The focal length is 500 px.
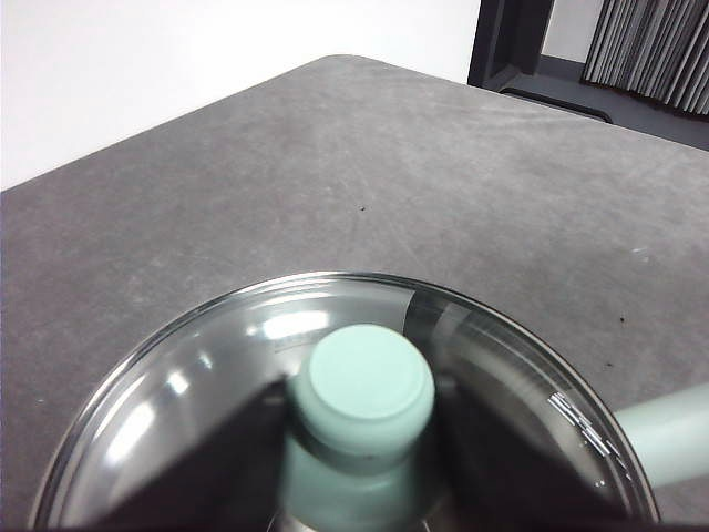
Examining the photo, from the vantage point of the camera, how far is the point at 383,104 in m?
0.683

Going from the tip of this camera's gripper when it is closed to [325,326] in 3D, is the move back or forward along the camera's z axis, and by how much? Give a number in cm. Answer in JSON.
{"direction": "forward", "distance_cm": 4.8}

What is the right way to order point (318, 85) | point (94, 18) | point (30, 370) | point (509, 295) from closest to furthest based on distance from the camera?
point (30, 370) → point (509, 295) → point (94, 18) → point (318, 85)

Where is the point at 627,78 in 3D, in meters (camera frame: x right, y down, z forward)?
(1.529, -1.089, 2.921)

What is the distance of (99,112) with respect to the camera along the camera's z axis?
0.531 meters

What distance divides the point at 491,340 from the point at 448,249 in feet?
0.946

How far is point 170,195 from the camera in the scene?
48.7 cm

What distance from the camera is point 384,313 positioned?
0.602 ft

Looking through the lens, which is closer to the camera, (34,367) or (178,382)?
(178,382)

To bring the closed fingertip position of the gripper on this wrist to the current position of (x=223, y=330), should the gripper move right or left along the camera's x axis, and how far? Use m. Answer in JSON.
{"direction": "left", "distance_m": 0.046}

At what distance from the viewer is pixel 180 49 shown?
58.5 cm

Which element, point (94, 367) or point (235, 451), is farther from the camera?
point (94, 367)

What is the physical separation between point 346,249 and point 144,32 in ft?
1.096

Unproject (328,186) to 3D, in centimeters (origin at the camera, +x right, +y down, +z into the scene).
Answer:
(-3.6, -8.3, 52.0)

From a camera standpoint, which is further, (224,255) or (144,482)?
(224,255)

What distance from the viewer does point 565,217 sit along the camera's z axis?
0.499m

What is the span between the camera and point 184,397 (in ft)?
0.511

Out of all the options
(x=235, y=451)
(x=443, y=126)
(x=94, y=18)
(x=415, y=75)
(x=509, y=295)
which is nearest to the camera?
(x=235, y=451)

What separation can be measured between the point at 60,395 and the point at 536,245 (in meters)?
0.391

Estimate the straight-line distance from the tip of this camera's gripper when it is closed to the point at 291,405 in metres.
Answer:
0.030

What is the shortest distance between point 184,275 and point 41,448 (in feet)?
0.515

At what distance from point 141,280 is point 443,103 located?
0.479m

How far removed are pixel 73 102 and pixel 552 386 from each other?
1.741ft

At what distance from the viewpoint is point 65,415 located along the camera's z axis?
0.305m

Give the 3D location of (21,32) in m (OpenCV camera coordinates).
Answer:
(-0.298, -0.205, 0.439)

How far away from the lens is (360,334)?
11.7 centimetres

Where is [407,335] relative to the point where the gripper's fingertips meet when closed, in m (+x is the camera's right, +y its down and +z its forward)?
(0.016, -0.002, 0.047)
